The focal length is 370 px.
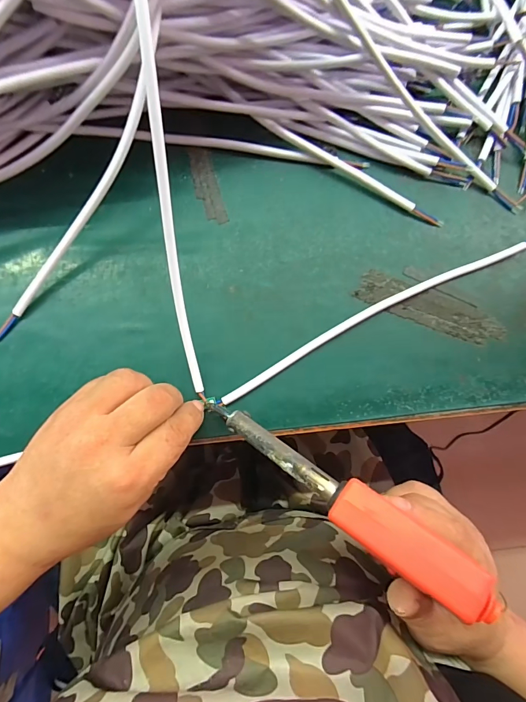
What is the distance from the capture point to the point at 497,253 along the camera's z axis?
31.1 centimetres

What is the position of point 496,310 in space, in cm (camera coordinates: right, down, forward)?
(18.6, -3.2, 30.6)

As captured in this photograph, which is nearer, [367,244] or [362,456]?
[367,244]

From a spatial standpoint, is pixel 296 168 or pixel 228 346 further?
pixel 296 168

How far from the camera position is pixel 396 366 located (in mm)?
290

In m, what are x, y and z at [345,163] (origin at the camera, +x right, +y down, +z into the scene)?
(0.067, -0.151, 0.308)

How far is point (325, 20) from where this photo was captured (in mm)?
249

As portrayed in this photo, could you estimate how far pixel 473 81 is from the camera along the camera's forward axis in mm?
335

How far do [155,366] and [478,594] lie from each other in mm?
230

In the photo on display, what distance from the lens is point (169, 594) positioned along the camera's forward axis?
28.6cm

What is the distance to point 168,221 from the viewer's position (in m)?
0.222

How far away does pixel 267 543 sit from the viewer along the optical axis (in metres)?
0.315

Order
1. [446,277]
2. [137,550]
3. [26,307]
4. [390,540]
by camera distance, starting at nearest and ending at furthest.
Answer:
[390,540]
[26,307]
[446,277]
[137,550]

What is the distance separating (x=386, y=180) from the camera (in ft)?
1.047

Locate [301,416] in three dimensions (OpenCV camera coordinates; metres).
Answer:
(0.028, 0.049, 0.277)

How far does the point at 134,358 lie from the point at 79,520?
0.114m

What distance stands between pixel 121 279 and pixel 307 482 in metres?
0.200

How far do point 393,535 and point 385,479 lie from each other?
0.217 metres

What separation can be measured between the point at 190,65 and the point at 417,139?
0.188 metres

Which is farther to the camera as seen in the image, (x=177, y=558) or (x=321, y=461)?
(x=321, y=461)

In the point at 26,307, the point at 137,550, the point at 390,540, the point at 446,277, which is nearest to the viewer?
the point at 390,540

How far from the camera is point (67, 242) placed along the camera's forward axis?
0.265m

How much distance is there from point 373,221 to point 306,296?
8.7 centimetres
